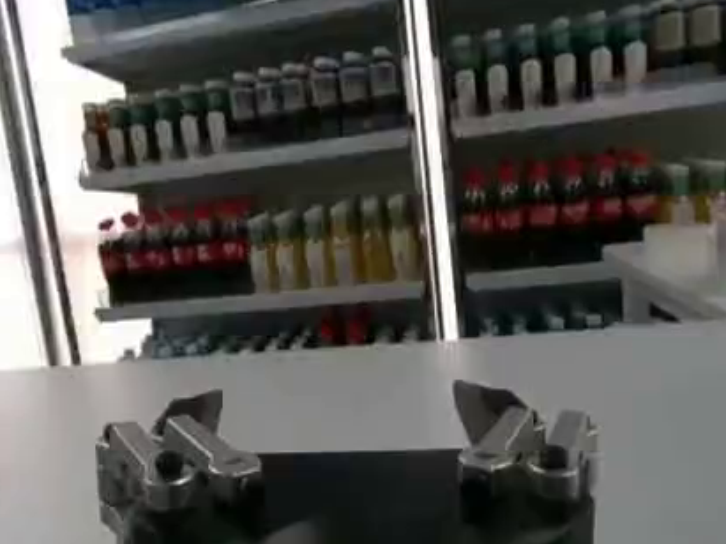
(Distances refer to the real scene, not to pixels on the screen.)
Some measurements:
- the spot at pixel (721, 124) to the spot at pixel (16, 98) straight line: 93in.
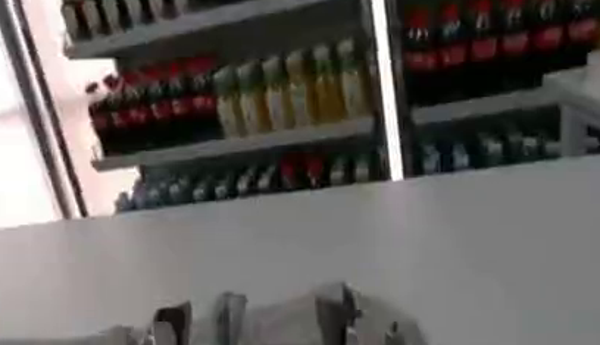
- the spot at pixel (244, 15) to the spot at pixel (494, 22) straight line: 25in.
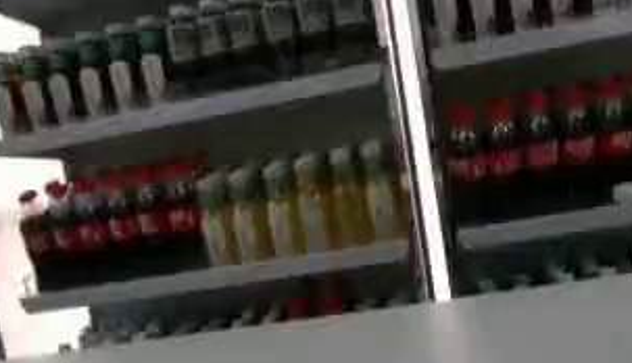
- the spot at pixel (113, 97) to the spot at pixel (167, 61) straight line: 6in.
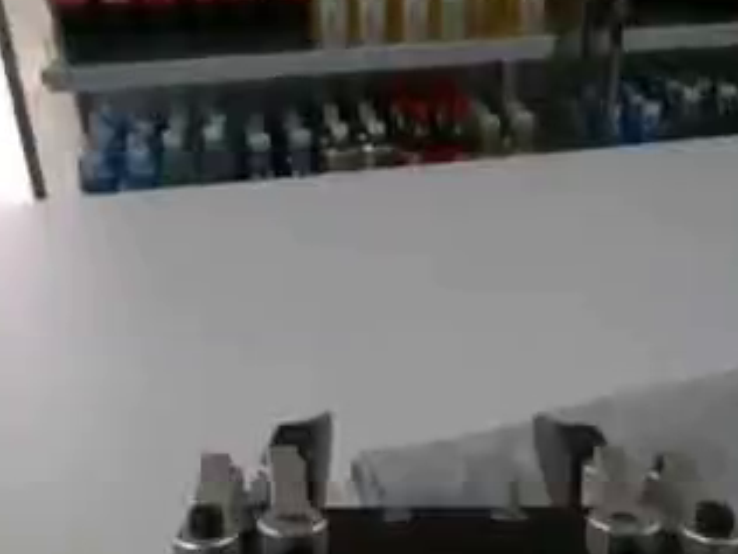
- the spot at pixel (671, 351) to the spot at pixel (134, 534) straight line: 11in.
